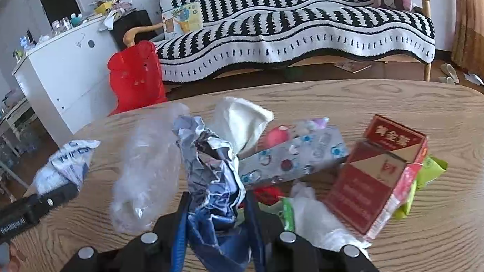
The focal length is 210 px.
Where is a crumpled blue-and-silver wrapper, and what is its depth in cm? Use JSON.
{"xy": [213, 190], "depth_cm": 11.3}
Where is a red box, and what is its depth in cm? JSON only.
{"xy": [380, 176], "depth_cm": 12.2}
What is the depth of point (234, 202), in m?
0.112
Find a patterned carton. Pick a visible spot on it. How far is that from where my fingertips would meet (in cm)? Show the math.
Where the fingertips would meet: pixel (220, 205), depth ≈ 12.9 cm
Patterned carton: pixel (293, 158), depth ≈ 18.0 cm
Ahead = object depth - fingertip depth = 18.0 - 12.9 = 5.1 cm
Right of the fingertips ≈ 6.5 cm
Down from the fingertips ≈ -2.6 cm
Total distance = sqrt(ahead^2 + right^2 + down^2) = sqrt(5.1^2 + 6.5^2 + (-2.6)^2) = 8.7 cm
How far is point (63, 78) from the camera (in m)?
1.009
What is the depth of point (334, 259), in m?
0.068
